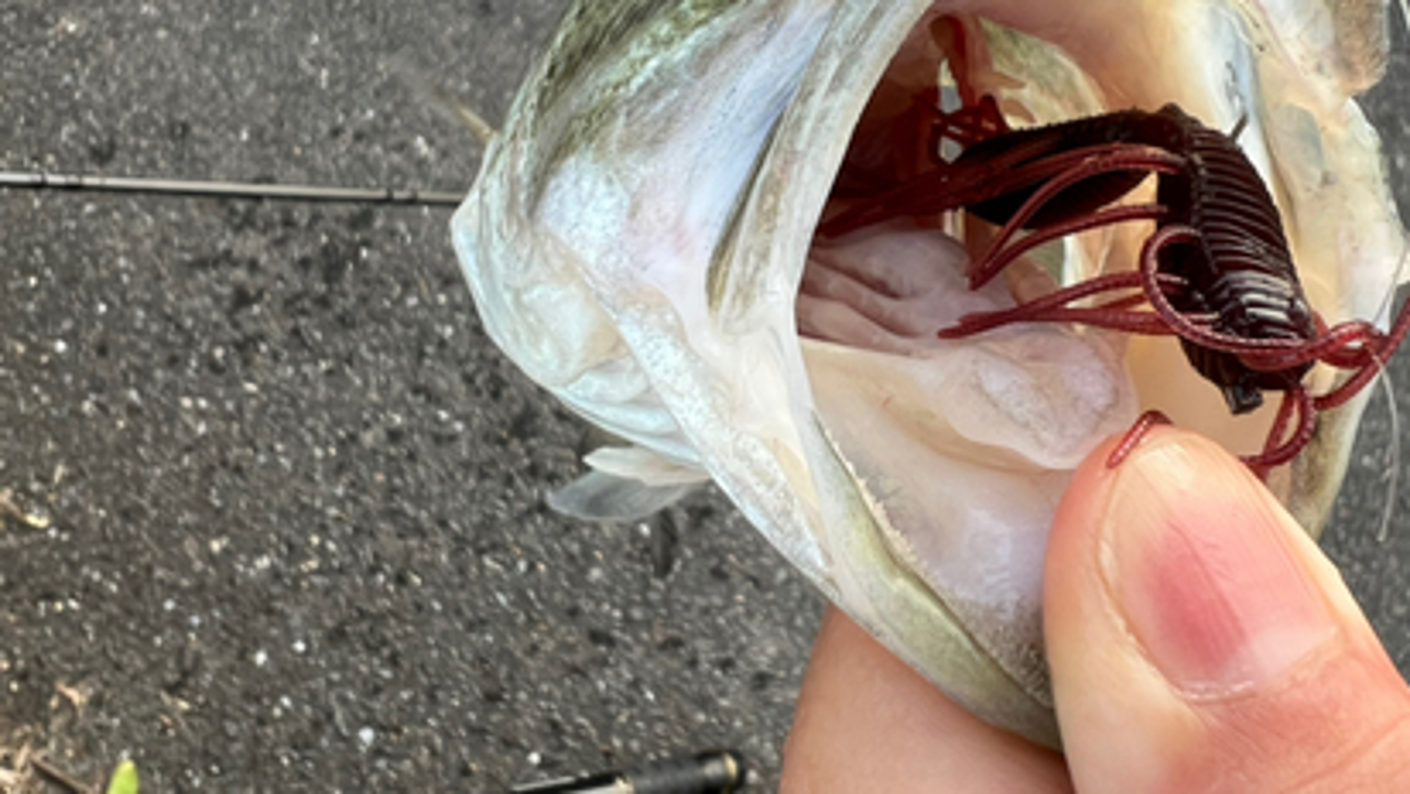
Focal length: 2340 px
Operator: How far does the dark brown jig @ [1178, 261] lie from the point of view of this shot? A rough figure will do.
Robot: About 20 centimeters.
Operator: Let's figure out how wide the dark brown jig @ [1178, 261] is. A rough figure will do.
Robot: About 2 centimeters, judging by the image.
